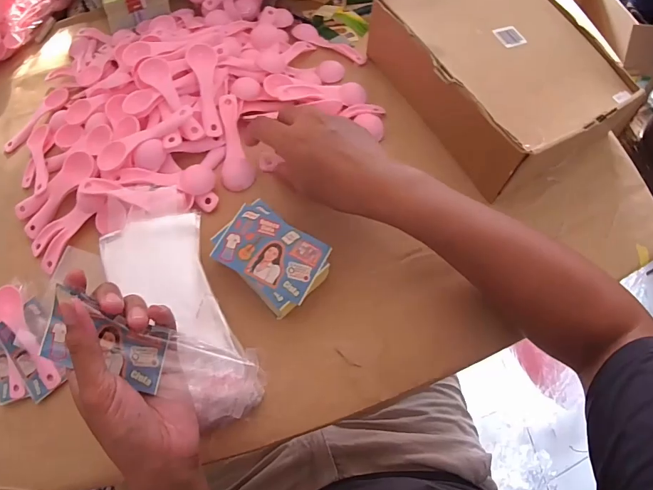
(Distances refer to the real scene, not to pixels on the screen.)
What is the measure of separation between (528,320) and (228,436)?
0.911 ft

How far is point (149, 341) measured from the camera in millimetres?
290

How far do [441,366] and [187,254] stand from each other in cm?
25.3

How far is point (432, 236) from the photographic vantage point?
1.168 feet

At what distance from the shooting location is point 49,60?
20.46 inches

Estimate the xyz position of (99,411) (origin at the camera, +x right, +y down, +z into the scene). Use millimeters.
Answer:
(-142, 106, 235)

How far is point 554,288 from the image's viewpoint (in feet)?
1.032

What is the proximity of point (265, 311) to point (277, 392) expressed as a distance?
3.03 inches

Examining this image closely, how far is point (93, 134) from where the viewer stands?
42.6cm

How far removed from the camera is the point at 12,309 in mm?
350

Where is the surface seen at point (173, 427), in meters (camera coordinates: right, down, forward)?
(-0.103, 0.124, 0.267)

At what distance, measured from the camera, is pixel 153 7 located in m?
0.539

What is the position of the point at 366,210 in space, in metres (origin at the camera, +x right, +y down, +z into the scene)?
(0.034, -0.029, 0.370)

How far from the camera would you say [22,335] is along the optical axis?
0.346 meters

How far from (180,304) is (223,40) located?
12.52 inches

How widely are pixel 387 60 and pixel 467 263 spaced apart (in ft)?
0.948

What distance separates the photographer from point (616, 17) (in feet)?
5.038

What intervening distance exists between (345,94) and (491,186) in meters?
0.198
